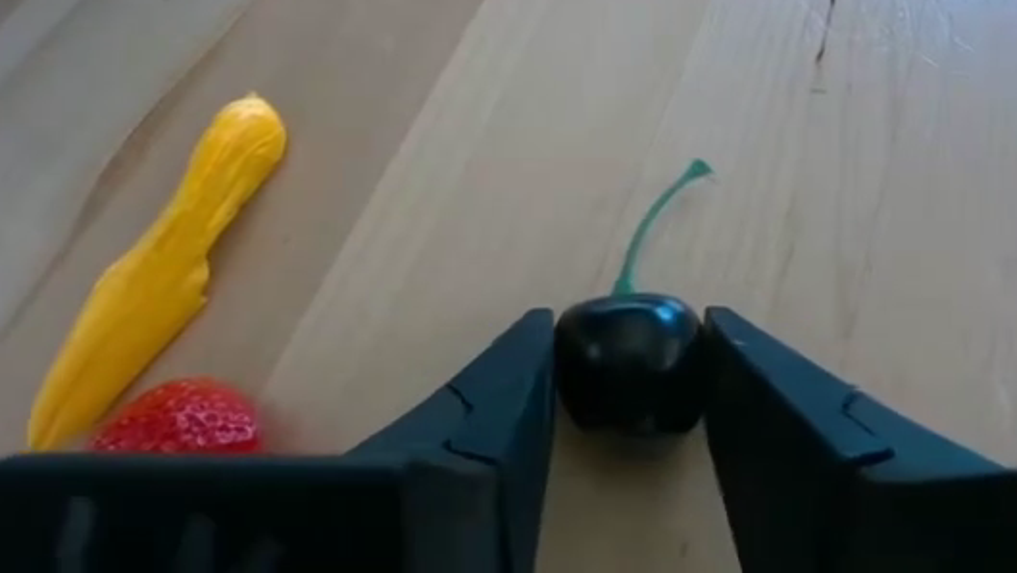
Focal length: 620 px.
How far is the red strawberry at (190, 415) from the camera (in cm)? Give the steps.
Physical span ~ 2.0 cm
Edge pixels: (114, 414), (260, 417)
Span in the image = sqrt((260 - 114)**2 + (417 - 414)**2) = 146 px
Distance = focal length * physical span / span in the image = 620 * 2.0 / 146 = 8.5 cm
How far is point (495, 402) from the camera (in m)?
0.071
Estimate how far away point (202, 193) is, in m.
0.106
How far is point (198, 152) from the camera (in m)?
0.109
